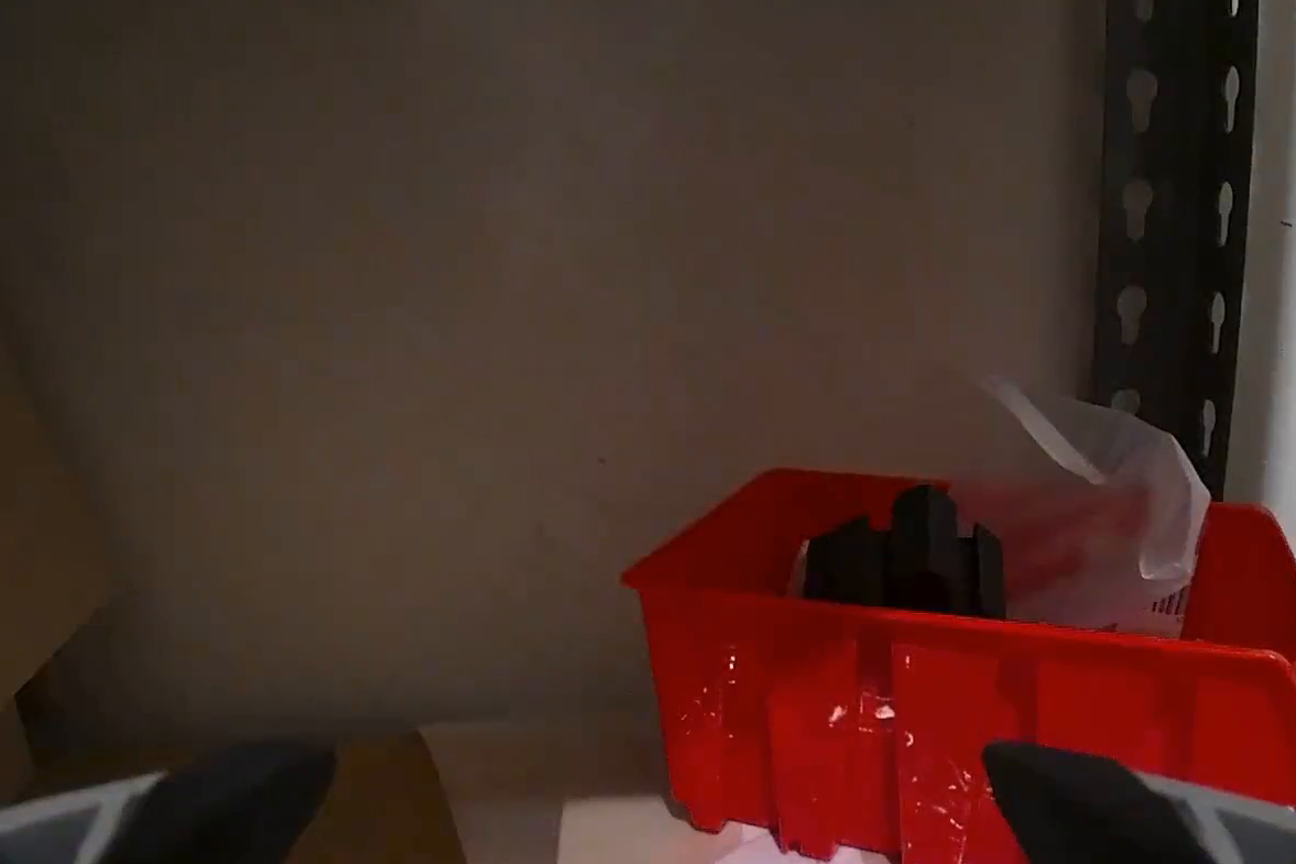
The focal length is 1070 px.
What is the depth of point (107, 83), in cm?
35.4
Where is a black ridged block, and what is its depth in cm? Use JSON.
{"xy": [908, 558], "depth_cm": 23.9}
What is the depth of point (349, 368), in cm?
39.1
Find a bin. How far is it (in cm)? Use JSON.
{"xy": [981, 703], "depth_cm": 23.0}
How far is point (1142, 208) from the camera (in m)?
0.37
